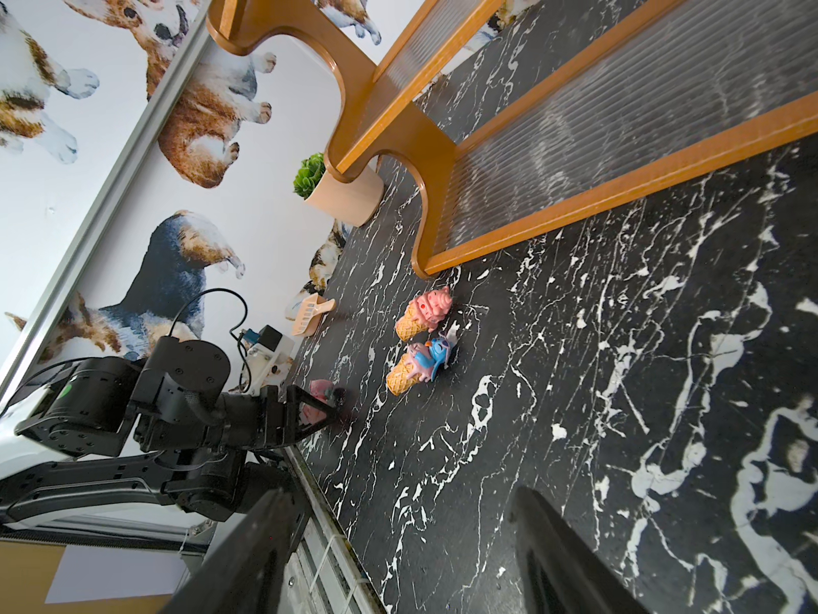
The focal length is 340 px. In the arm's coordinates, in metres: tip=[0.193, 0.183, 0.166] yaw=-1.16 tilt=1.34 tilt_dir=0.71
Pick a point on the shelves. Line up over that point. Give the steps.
Shelves: pixel (669, 164)
Where the gripper would land: (650, 568)
Error right in the picture ≈ 0.107 m
Error up in the picture ≈ 0.185 m
Picture right, in the arm's axes = (cos(yaw), sin(yaw)) = (cos(-1.16), sin(-1.16)) = (0.399, -0.917)
Picture up, in the arm's axes = (-sin(yaw), cos(yaw)) = (0.917, 0.399)
Move = error right × picture right + error up × picture up = 0.107 × (0.399, -0.917) + 0.185 × (0.917, 0.399) = (0.212, -0.024) m
New position = tip + move = (0.193, 0.183) + (0.212, -0.024) = (0.405, 0.159) m
Distance to move = √(0.212² + (-0.024)²) = 0.213 m
Lined up already (within 0.02 m)? 0.213 ≥ 0.02, so no
